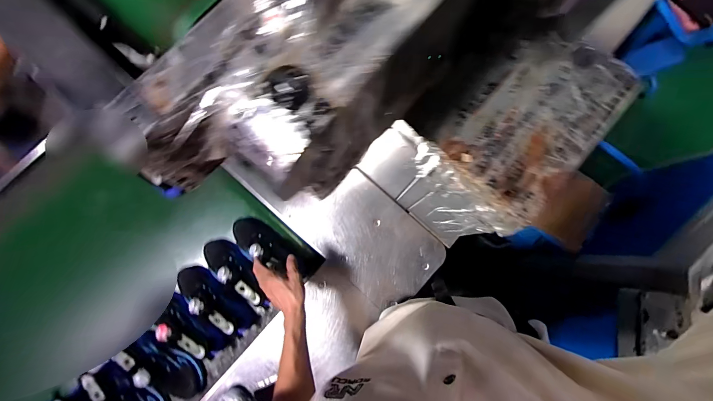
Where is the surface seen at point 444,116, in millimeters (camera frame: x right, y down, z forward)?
(129, -124, 456)

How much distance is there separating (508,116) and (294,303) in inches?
18.78

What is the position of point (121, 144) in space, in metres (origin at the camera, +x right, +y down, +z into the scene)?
(-0.623, -0.149, 0.819)

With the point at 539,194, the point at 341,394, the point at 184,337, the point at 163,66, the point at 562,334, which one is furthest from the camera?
the point at 562,334

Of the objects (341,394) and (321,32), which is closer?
(321,32)

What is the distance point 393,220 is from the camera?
84.3cm

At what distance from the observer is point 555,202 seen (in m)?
1.22

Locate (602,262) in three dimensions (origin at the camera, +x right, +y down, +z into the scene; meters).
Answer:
(0.698, 0.175, 0.875)

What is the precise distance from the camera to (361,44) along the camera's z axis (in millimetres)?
218

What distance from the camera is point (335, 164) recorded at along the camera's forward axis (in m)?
0.33

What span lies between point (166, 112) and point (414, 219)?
2.324 feet

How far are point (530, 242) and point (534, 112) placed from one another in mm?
1022

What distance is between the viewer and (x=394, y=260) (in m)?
0.83

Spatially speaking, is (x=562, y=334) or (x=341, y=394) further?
(x=562, y=334)

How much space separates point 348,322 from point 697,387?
0.68m

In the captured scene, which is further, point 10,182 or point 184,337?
point 10,182

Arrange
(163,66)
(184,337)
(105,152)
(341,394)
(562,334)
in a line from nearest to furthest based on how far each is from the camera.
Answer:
(163,66) → (341,394) → (184,337) → (105,152) → (562,334)

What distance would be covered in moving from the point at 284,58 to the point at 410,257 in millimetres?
693

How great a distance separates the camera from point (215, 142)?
23.7 centimetres

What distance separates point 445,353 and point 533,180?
0.924ft

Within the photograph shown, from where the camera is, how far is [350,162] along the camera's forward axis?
1.239 ft

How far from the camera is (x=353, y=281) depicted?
2.677 ft

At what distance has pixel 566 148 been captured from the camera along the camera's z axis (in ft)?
1.50
